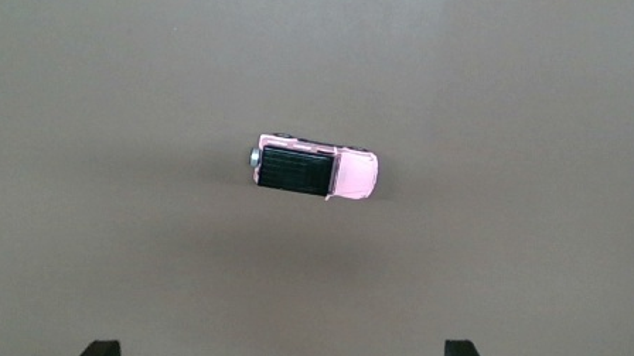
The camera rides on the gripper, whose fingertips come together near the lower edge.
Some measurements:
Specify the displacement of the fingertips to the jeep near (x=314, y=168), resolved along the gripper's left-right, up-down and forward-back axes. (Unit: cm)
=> right 0.6 cm; up 0.5 cm; forward 37.8 cm
